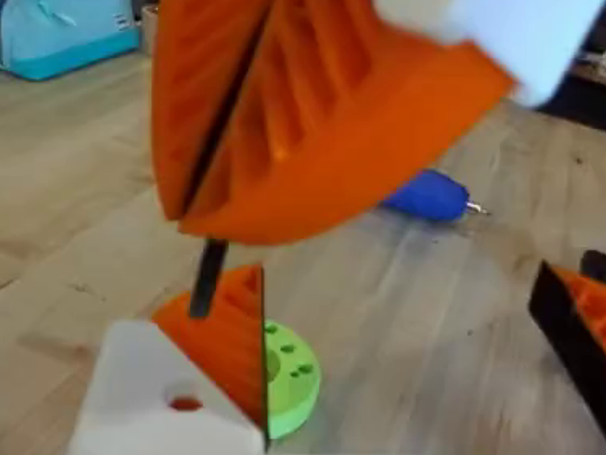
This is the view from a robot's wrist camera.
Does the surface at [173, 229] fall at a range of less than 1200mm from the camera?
yes

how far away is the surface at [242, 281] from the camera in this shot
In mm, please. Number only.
156

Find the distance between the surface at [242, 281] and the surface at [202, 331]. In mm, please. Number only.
25

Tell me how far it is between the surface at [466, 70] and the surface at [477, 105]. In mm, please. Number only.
8

